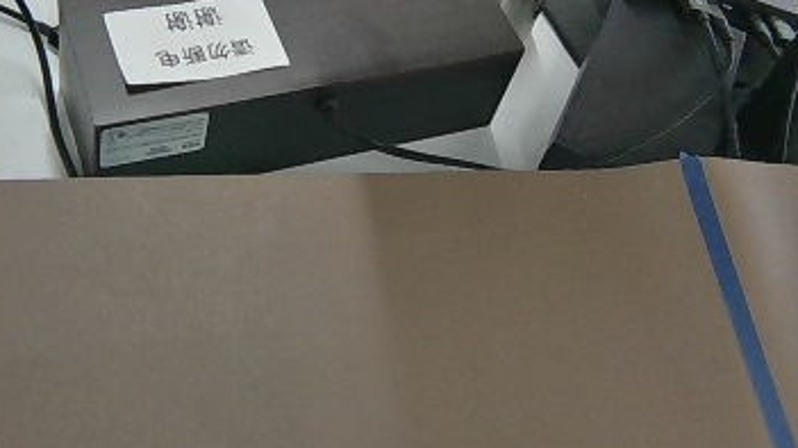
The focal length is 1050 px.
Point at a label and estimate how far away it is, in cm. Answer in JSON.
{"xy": [164, 137], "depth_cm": 49.6}
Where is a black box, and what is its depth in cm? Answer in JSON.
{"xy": [408, 44], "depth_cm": 54.4}
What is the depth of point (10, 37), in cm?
57.3
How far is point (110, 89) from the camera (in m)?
0.484
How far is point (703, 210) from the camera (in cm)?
46.8
